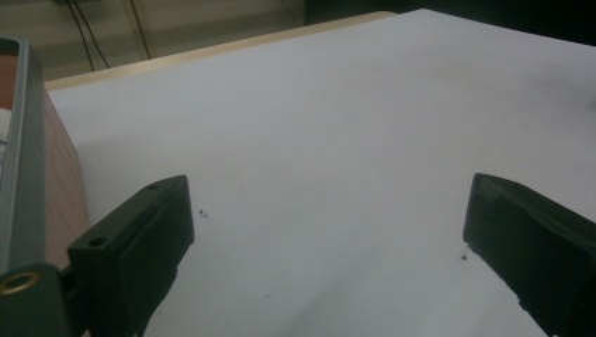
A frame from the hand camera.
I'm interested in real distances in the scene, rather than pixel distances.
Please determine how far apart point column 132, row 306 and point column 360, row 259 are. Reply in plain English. About 138 mm.
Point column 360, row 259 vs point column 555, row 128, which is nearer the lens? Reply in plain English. The nearer one is point column 360, row 259.
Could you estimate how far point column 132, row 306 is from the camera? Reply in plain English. The depth is 62 mm.
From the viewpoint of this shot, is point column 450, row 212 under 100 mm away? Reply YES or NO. NO
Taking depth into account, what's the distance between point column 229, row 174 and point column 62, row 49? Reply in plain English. Around 1323 mm, point to point.
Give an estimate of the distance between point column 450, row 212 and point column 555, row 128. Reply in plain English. Roughly 176 mm in a straight line.
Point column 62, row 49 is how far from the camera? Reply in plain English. Estimated at 1148 mm.
